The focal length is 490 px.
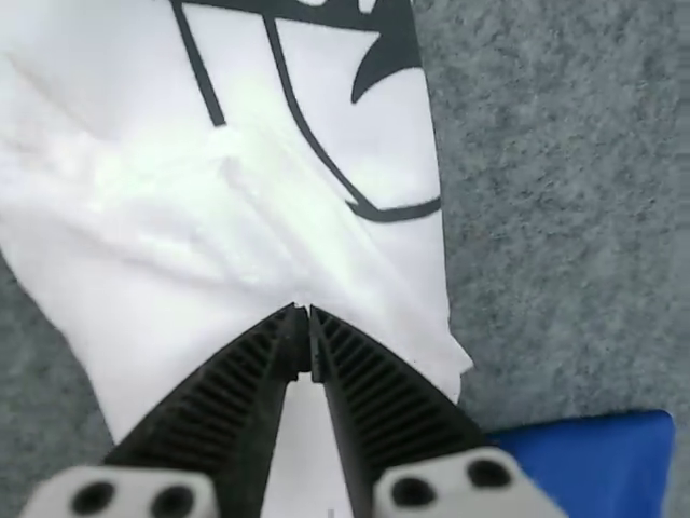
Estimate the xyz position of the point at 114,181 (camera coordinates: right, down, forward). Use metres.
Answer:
(-0.057, -0.018, 0.124)

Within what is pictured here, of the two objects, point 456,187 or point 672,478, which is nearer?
point 456,187

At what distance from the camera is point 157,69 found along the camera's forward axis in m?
0.124

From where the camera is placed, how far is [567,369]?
0.197 meters

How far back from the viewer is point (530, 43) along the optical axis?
0.145 metres

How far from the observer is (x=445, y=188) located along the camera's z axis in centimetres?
15.5

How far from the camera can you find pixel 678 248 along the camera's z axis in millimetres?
188

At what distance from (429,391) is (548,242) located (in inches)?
3.82

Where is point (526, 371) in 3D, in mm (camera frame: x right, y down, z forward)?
(73, 46, 192)

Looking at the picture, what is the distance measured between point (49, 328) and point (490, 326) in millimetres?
144

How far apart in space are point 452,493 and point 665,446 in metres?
0.182

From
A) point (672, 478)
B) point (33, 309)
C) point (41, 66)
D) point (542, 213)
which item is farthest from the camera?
point (672, 478)

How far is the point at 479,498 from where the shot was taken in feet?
0.236

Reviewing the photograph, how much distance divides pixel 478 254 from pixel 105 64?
12.4 cm

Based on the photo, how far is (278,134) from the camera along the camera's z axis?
0.438 feet

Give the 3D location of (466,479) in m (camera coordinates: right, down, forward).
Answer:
(0.020, 0.035, 0.076)

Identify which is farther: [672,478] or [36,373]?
[672,478]

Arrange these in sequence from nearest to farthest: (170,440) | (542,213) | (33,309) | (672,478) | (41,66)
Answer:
(170,440) → (41,66) → (33,309) → (542,213) → (672,478)

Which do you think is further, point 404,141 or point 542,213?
point 542,213

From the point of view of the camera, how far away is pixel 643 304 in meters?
0.194

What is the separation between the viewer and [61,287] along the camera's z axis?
0.428 feet

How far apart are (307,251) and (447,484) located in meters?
0.076

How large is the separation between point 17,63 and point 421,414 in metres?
0.122
